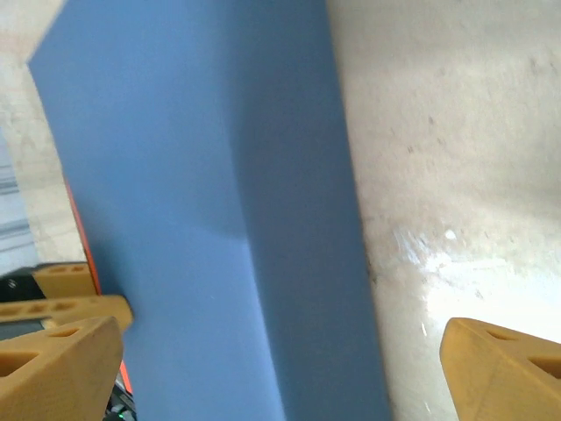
Next target the paper at pixel (202, 202): what gripper-frame move gets the fingertips there? [cm] A rough figure will do. left: 3 cm, up: 2 cm and forward: 4 cm
